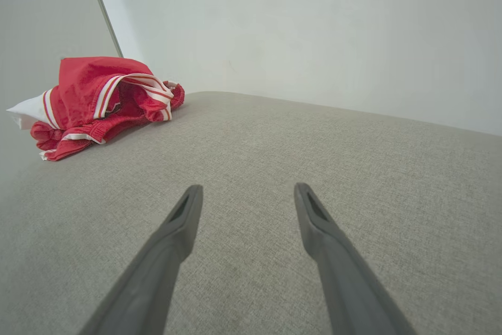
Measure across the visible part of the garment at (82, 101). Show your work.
True size ≈ 23.1 cm
Edges: (18, 125), (154, 76)
Apparent size = √((154 − 18)² + (125 − 76)²) = 145 px
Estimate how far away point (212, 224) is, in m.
0.18
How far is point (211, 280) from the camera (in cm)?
14.9
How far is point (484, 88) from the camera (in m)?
0.37
